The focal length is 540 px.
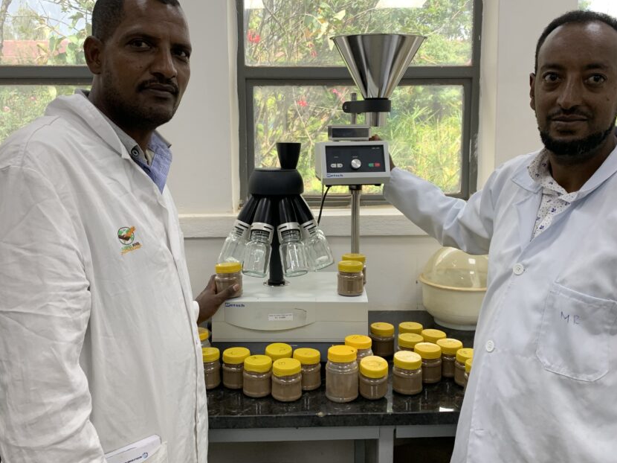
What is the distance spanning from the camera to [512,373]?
3.53 ft

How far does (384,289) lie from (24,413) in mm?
1492

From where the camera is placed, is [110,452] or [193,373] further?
[193,373]

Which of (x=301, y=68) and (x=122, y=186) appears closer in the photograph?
(x=122, y=186)

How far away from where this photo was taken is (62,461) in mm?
801

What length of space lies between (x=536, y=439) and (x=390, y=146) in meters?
1.40

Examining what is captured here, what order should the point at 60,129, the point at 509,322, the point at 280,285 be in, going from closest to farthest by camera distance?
the point at 60,129
the point at 509,322
the point at 280,285

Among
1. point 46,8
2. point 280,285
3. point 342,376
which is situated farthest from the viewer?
point 46,8

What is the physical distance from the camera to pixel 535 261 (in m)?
1.09

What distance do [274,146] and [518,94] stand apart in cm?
96

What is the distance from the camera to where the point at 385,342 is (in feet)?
5.33

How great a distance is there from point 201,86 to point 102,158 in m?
1.05

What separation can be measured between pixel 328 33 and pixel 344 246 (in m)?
0.84

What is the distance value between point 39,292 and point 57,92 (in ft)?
5.17

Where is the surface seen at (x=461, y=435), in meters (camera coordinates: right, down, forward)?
(0.34, 0.45, 1.21)

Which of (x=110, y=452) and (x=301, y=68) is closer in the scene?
(x=110, y=452)

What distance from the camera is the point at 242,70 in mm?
2129

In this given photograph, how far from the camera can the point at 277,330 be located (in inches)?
60.5

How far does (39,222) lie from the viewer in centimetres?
81

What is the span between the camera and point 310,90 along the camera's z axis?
2.17m

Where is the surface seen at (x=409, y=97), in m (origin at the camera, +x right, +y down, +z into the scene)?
(0.41, -0.55, 2.18)

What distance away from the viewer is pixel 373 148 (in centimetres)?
154

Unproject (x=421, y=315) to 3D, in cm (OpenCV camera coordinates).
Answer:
(43, 32, 207)
